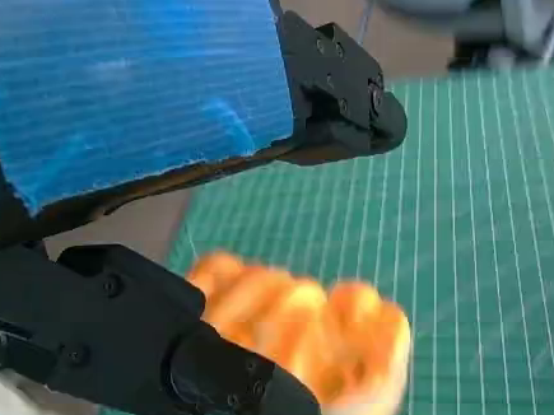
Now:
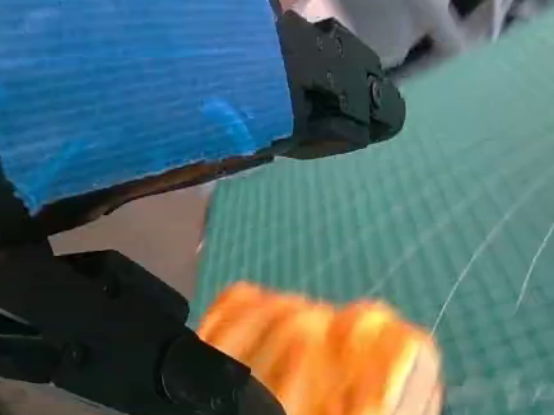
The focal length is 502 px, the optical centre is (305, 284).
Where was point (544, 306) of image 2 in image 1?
[489, 381]
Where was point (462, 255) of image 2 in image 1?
[440, 299]
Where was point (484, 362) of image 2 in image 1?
[421, 411]
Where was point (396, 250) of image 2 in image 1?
[384, 266]
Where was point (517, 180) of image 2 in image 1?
[515, 243]
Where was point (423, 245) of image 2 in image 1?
[409, 272]
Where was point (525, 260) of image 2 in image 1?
[491, 329]
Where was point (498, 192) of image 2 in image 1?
[494, 248]
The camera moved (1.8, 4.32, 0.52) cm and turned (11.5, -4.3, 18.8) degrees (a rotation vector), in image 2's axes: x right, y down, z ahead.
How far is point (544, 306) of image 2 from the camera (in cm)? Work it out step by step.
Match in image 1: (489, 381)
Lens distortion: small
With the camera's turn undone = (489, 381) rotated by (-11.5, 4.3, -18.8) degrees = (584, 416)
Parallax in y = 416 − 306 = 110 px
Pixels from centre = 416 − 284 = 132 px
Depth = (focal length × move down − pixels from centre × move ahead) / parallax = (502 × 4.32 − 132 × 0.52) / 110 = (2168.64 − 68.64) / 110 = 2100 / 110 = 19.1 cm
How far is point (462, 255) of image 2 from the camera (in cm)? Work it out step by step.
Match in image 1: (440, 299)
Lens distortion: small
With the camera's turn undone = (440, 299) rotated by (-11.5, 4.3, -18.8) degrees = (498, 348)
Parallax in y = 348 − 255 = 93 px
Pixels from centre = 348 − 284 = 64 px
Depth = (focal length × move down − pixels from centre × move ahead) / parallax = (502 × 4.32 − 64 × 0.52) / 93 = (2168.64 − 33.28) / 93 = 2135.36 / 93 = 23.0 cm
